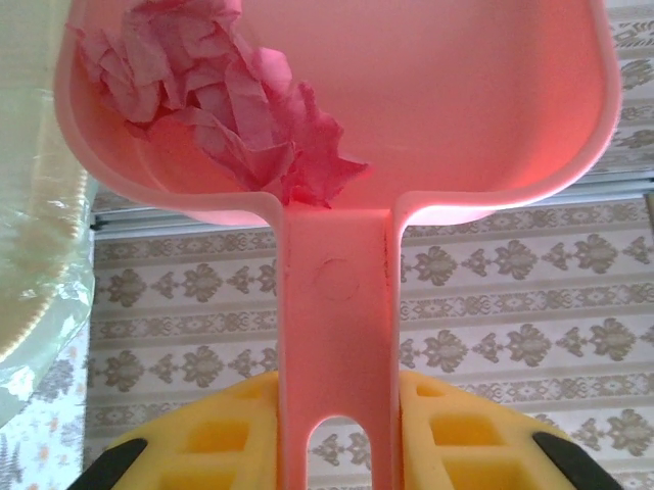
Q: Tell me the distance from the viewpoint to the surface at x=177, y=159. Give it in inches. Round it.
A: 5
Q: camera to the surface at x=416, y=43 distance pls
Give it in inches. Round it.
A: 5
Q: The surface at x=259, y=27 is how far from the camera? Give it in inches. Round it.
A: 5
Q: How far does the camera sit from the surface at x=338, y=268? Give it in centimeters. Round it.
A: 9
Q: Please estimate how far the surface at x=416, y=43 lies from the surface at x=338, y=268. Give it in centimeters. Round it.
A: 8
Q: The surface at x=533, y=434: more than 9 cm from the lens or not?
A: No.
